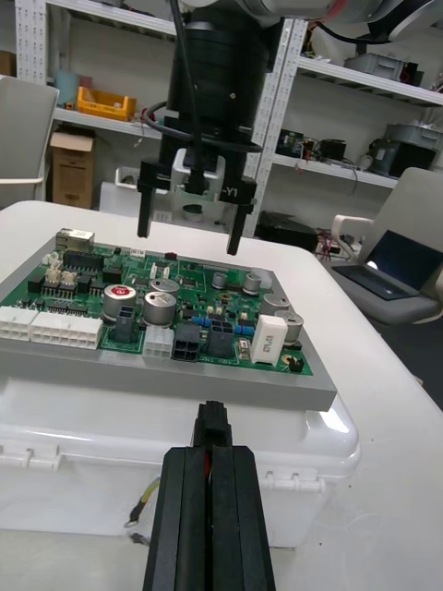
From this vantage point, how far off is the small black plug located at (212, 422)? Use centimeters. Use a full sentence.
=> Relative to the camera, the small black plug located at (212, 422) sits at a depth of 12.1 cm.
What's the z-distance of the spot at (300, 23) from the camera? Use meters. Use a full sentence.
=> The spot at (300, 23) lies at roughly 2.112 m from the camera.
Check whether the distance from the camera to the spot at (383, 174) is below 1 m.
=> no
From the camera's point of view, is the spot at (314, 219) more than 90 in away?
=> yes
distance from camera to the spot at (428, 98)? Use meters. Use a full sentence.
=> From the lens, the spot at (428, 98) is about 2.372 m away.
